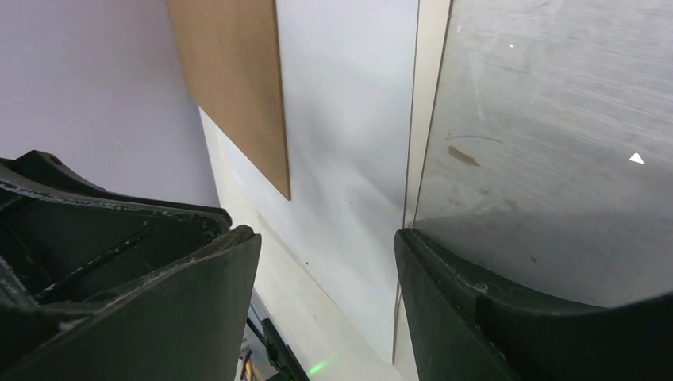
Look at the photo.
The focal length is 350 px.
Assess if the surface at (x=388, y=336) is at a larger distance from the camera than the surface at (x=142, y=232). Yes.
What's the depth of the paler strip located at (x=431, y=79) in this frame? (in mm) 113 millimetres.
